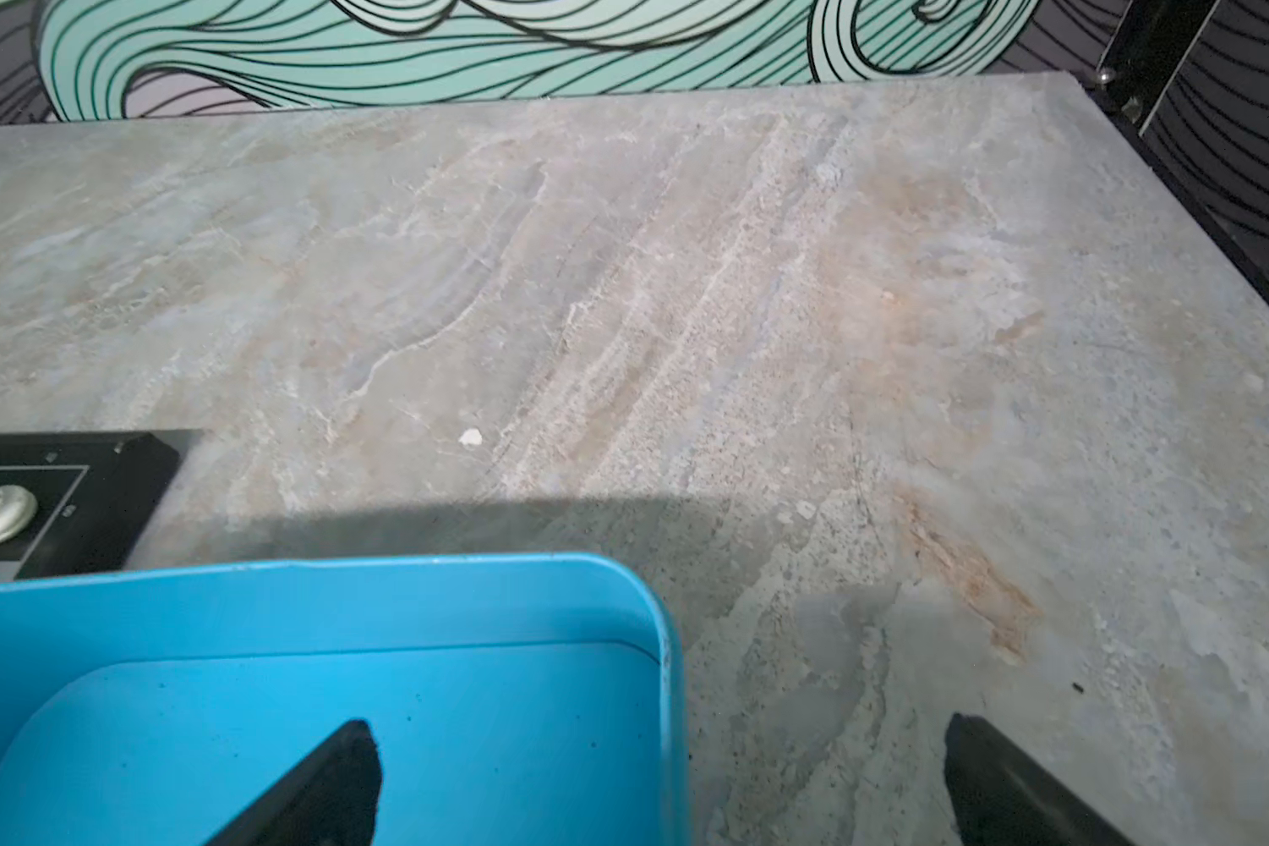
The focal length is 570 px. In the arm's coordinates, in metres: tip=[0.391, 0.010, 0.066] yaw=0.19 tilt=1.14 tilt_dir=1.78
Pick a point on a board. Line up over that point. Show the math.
Board: pixel (96, 479)
Where the gripper would land: (660, 800)
Offset right in the picture ≈ -0.187 m
Offset up in the picture ≈ 0.086 m
Picture right, in the arm's axes = (cos(yaw), sin(yaw)) = (cos(0.19), sin(0.19)) = (0.982, 0.189)
Picture up, in the arm's axes = (-sin(yaw), cos(yaw)) = (-0.189, 0.982)
Move = offset right * picture right + offset up * picture up = -0.187 * (0.982, 0.189) + 0.086 * (-0.189, 0.982) = (-0.200, 0.049) m
New position = tip + move = (0.391, 0.010) + (-0.200, 0.049) = (0.191, 0.059) m
Length of the move = sqrt((-0.200)^2 + 0.049^2) = 0.206 m
Lined up already (within 0.02 m)? 0.206 >= 0.02, so no
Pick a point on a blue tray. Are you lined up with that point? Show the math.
Blue tray: pixel (57, 725)
Where the gripper would land: (660, 800)
Offset right in the picture ≈ -0.166 m
Offset up in the picture ≈ 0.018 m
Picture right, in the arm's axes = (cos(yaw), sin(yaw)) = (cos(0.19), sin(0.19)) = (0.982, 0.189)
Picture up, in the arm's axes = (-sin(yaw), cos(yaw)) = (-0.189, 0.982)
Move = offset right * picture right + offset up * picture up = -0.166 * (0.982, 0.189) + 0.018 * (-0.189, 0.982) = (-0.166, -0.014) m
New position = tip + move = (0.391, 0.010) + (-0.166, -0.014) = (0.225, -0.004) m
Length of the move = sqrt((-0.166)^2 + (-0.014)^2) = 0.167 m
Lined up (within 0.02 m)? 0.167 >= 0.02, so no
